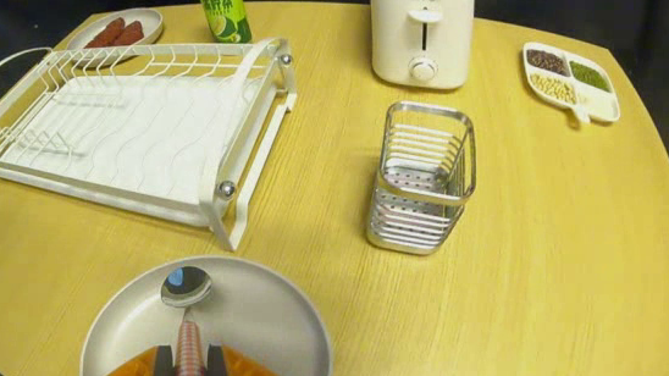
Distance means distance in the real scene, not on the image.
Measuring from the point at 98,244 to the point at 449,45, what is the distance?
1.509 feet

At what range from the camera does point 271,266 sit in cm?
33.0

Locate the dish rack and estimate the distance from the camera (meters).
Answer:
(136, 127), 0.445 meters

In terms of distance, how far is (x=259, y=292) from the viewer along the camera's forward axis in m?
0.30

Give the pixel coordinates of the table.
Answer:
(538, 322)

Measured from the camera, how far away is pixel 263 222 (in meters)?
0.36

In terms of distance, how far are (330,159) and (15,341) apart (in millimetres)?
386

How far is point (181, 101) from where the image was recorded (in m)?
0.47

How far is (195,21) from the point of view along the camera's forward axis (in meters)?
0.64

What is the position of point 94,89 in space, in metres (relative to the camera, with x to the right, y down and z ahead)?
(-0.346, -0.175, 0.502)

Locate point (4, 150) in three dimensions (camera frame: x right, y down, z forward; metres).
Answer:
(-0.464, -0.066, 0.428)

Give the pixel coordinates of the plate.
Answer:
(258, 310)

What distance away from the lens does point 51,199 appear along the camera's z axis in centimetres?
38.5

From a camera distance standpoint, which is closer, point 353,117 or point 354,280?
point 354,280

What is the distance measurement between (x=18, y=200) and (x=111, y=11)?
0.65 meters

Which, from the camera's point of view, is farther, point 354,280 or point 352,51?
point 352,51

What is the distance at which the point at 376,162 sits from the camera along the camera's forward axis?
0.41m

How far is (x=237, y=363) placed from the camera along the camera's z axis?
0.401 feet

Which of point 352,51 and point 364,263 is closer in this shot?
point 364,263

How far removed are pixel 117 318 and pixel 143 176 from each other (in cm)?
18.2
